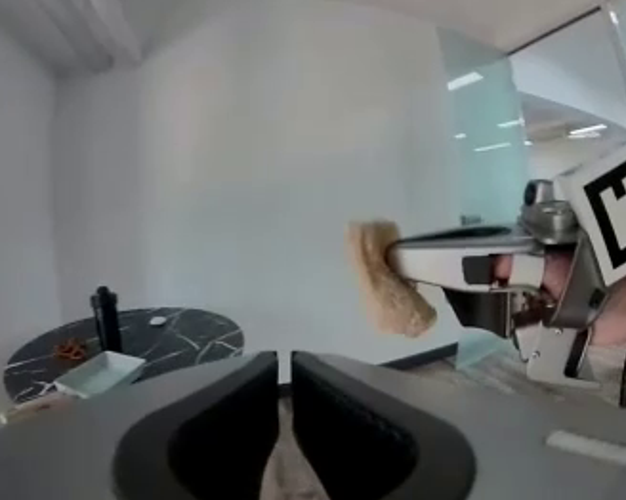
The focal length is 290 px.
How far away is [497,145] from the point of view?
1.872 metres

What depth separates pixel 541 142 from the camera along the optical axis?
198.5 centimetres

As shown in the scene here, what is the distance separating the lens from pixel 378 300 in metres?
0.207

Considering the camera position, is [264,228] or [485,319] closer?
[485,319]

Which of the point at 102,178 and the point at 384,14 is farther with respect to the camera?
the point at 384,14

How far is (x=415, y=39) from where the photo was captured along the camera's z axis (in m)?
1.604

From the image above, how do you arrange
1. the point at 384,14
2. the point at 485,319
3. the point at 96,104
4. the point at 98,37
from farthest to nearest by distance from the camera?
the point at 384,14 > the point at 96,104 > the point at 98,37 > the point at 485,319

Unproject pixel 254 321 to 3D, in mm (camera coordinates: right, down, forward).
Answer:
(-305, 387, 1511)

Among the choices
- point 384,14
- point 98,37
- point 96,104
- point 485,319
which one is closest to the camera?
point 485,319

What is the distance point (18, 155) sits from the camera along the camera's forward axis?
85.3 centimetres

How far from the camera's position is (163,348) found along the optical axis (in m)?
0.894

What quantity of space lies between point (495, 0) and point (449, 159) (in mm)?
1325

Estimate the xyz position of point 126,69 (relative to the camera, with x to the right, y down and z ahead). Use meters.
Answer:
(-0.989, -0.951, 1.161)

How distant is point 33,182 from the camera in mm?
990

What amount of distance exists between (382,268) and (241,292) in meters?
1.348

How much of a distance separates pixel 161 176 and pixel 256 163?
497 mm

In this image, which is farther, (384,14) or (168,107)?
(384,14)

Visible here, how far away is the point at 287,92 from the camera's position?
141.2 centimetres

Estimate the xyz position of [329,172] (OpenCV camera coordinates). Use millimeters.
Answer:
(92, -419, 1527)

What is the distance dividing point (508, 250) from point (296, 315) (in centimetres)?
147.0

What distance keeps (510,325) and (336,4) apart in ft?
6.612

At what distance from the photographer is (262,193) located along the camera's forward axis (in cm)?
144.0

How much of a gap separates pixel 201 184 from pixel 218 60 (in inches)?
27.59
